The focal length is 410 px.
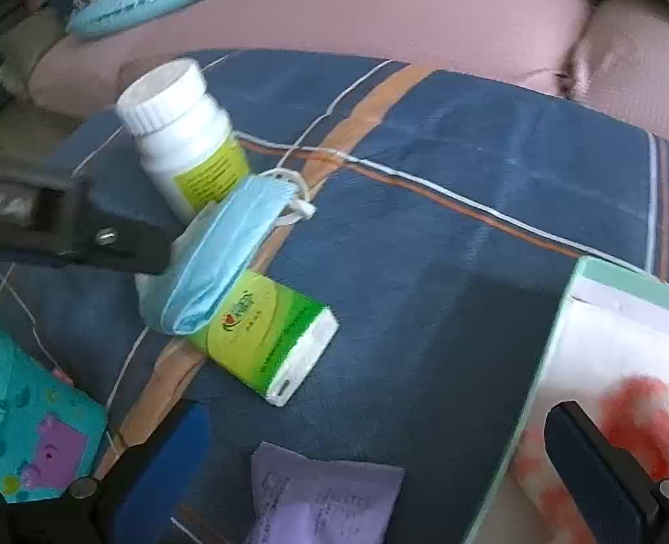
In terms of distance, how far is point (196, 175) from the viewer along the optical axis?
0.688ft

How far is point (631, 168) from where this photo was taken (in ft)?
0.670

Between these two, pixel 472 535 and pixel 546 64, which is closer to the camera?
pixel 472 535

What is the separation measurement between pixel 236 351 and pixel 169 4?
2.876 feet

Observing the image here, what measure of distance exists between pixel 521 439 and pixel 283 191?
14.8 centimetres

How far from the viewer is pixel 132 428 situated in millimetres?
176

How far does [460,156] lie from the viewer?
0.231 meters

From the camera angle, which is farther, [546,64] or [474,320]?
[546,64]

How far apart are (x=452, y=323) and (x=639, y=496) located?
12.3 cm

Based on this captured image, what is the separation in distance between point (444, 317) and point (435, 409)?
0.043m

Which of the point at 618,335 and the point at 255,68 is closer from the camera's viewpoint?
the point at 618,335

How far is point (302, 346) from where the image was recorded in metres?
0.164

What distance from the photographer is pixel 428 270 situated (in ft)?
0.631

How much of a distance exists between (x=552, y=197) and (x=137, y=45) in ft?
2.638

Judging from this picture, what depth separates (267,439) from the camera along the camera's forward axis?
162 millimetres

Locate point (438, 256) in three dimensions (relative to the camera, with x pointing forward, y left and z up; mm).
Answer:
(196, -51, 8)

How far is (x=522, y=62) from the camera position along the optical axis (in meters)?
0.338

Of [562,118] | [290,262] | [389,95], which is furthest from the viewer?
[389,95]

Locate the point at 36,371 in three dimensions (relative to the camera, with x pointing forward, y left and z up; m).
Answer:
(0.142, 0.136, -0.043)

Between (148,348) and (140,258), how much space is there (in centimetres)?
9.2

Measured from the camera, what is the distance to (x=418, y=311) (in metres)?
0.182

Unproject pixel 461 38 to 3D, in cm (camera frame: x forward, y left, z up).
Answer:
(36.0, -12.7, 24.8)

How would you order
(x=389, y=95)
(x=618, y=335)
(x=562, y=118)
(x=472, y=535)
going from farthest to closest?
(x=389, y=95) → (x=562, y=118) → (x=618, y=335) → (x=472, y=535)
